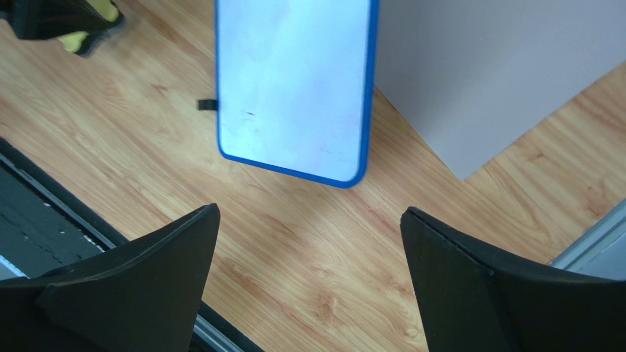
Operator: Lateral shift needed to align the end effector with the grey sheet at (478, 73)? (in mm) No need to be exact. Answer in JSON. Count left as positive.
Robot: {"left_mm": -187}
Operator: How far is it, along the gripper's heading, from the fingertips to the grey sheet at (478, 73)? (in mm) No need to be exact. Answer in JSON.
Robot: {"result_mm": 226}
